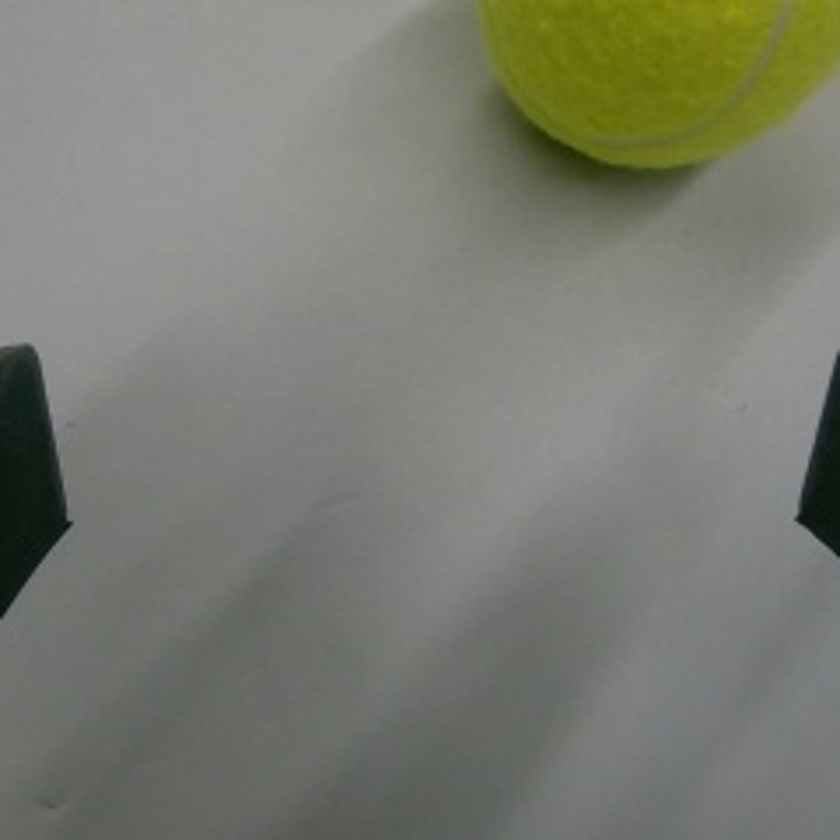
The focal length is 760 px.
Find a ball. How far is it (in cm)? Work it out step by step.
Location: (649, 78)
Edge pixels: (502, 84), (817, 84)
Span in the image = 817 - 502 = 315 px
True span ≈ 5.3 cm
Depth = focal length * true span / span in the image = 760 * 5.3 / 315 = 12.8 cm
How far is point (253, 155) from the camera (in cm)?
15.5
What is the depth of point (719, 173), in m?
0.16
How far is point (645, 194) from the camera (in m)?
0.15
